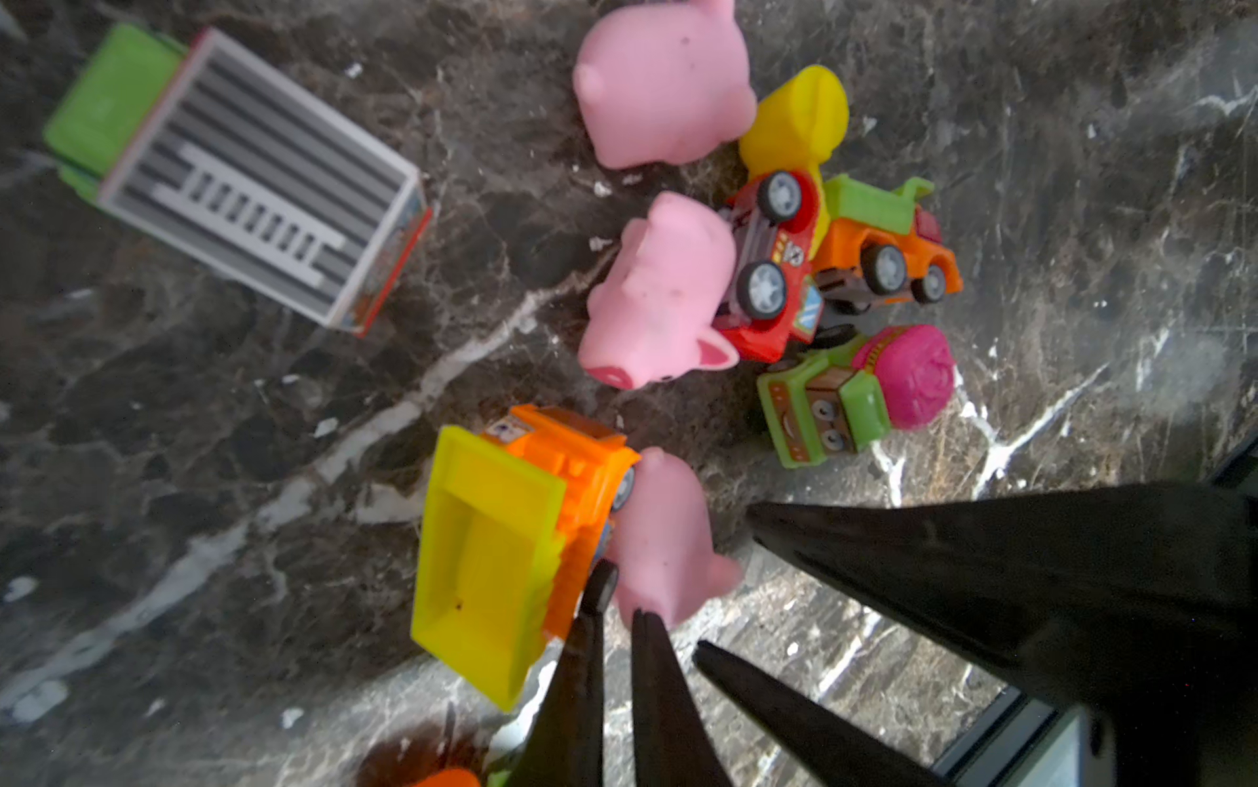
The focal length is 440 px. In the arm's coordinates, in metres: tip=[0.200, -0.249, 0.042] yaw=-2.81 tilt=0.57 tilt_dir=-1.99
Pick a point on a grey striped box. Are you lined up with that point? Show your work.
Grey striped box: at (246, 173)
Going straight down, the gripper lands at: (607, 616)
Offset right in the image: about -0.059 m
Offset up in the image: about 0.078 m
Image right, in the arm's axes = (cos(yaw), sin(yaw)) = (cos(-2.81), sin(-2.81)) = (-0.946, -0.326)
Image up, in the arm's axes = (-sin(yaw), cos(yaw)) = (0.326, -0.946)
Move = offset right * image right + offset up * image up = -0.059 * (-0.946, -0.326) + 0.078 * (0.326, -0.946) = (0.081, -0.055) m
New position = tip + move = (0.200, -0.249) + (0.081, -0.055) = (0.281, -0.304) m
Distance to move = sqrt(0.081^2 + (-0.055)^2) = 0.098 m
Lined up (within 0.02 m)? 0.098 >= 0.02, so no
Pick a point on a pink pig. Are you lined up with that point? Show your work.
Pink pig: at (661, 77)
Going straight down, the gripper lands at: (607, 616)
Offset right in the image: about 0.011 m
Offset up in the image: about 0.112 m
Image right, in the arm's axes = (cos(yaw), sin(yaw)) = (cos(-2.81), sin(-2.81)) = (-0.946, -0.326)
Image up, in the arm's axes = (-sin(yaw), cos(yaw)) = (0.326, -0.946)
Move = offset right * image right + offset up * image up = 0.011 * (-0.946, -0.326) + 0.112 * (0.326, -0.946) = (0.026, -0.110) m
New position = tip + move = (0.200, -0.249) + (0.026, -0.110) = (0.226, -0.359) m
Distance to move = sqrt(0.026^2 + (-0.110)^2) = 0.113 m
Lined up (within 0.02 m)? 0.113 >= 0.02, so no
